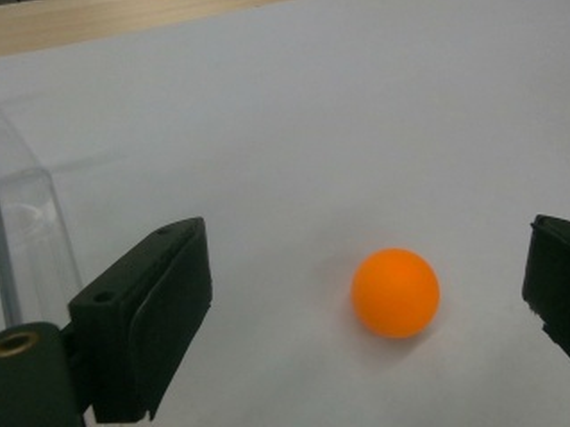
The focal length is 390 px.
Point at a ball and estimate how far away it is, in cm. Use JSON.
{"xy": [393, 292], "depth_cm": 16.5}
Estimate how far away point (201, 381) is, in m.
0.166
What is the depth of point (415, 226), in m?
0.226
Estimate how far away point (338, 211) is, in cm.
22.4
